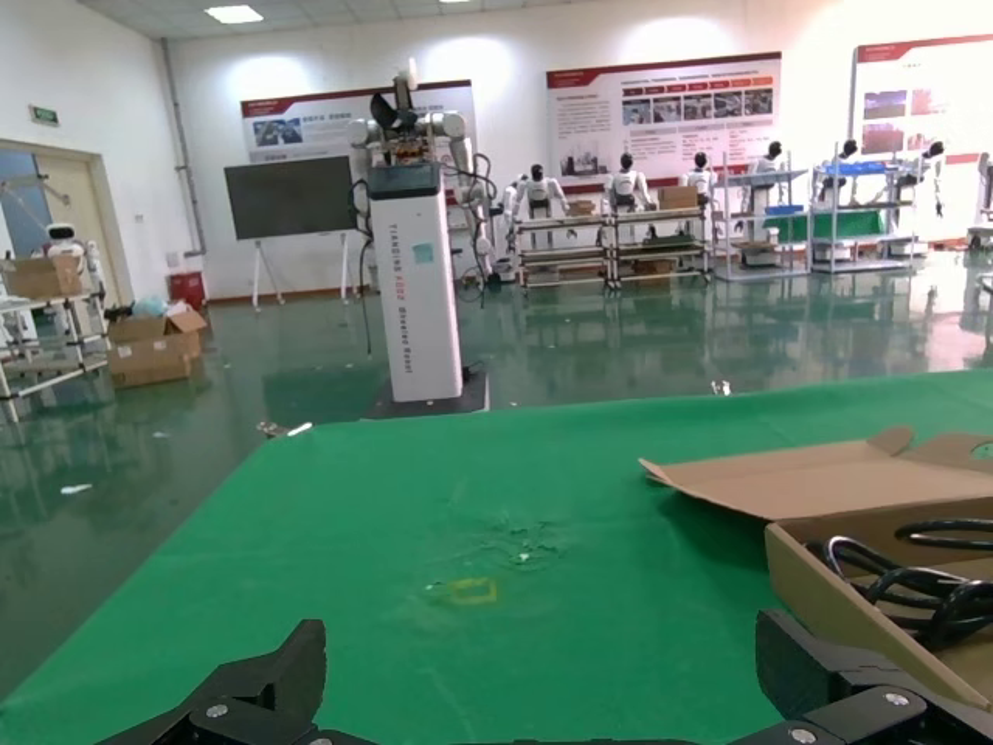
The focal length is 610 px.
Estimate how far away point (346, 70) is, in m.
6.372
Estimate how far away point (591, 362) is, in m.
3.744
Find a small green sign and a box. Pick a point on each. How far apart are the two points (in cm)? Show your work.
Small green sign: at (39, 115), depth ~ 516.2 cm
Box: at (28, 278), depth ~ 431.0 cm
Gap across the image ~ 162.6 cm
Depth gap = 516.2 - 431.0 = 85.2 cm
Total distance = sqrt(gap across the image**2 + depth gap**2) = sqrt(162.6**2 + 85.2**2) = 183.6 cm
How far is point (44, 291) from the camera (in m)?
4.317
